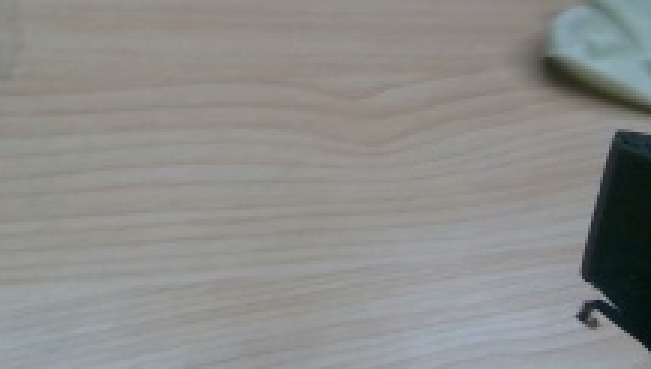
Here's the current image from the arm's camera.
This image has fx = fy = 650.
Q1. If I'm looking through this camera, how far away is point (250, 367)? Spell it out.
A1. fifteen centimetres

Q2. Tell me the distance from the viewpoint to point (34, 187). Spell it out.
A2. seventeen centimetres

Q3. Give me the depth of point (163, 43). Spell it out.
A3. twenty-four centimetres

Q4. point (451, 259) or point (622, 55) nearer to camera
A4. point (451, 259)

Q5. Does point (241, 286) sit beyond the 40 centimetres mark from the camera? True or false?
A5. false

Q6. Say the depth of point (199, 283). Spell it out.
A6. sixteen centimetres

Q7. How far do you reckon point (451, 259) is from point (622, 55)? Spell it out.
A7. fifteen centimetres

